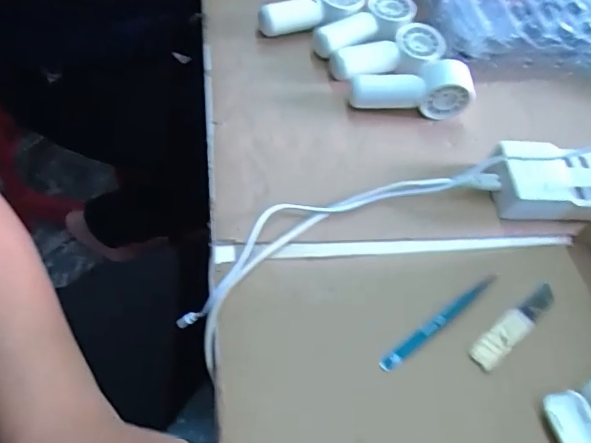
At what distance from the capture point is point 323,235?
38.6 centimetres

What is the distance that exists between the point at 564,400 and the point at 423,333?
0.338 ft

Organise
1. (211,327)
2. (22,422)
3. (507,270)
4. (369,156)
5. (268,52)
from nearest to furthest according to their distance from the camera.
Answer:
(22,422)
(211,327)
(507,270)
(369,156)
(268,52)

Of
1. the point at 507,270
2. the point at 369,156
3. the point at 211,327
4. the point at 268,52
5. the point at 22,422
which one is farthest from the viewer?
the point at 268,52

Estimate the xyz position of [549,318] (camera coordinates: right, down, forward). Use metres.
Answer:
(0.196, 0.075, 0.373)

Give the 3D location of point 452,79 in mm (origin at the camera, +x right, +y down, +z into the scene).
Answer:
(140, -126, 435)

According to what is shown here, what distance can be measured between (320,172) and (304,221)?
5.6 centimetres

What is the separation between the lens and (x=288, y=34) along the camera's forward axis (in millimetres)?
500

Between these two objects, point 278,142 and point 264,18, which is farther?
point 264,18

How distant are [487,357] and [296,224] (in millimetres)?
172

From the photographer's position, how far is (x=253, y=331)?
0.361m

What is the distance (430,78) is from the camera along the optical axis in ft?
1.459

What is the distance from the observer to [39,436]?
0.253 meters

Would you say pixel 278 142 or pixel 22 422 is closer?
pixel 22 422

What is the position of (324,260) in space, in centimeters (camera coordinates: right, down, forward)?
(2.3, 3.1, 37.5)

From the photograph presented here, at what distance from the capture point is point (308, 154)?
42.5 centimetres

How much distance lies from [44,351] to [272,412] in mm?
169

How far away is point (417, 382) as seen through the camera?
358 mm

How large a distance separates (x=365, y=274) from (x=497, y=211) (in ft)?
0.459

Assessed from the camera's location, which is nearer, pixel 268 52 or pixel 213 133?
pixel 213 133

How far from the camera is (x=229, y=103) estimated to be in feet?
1.487

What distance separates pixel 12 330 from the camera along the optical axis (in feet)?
0.922

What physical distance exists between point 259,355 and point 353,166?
181 millimetres
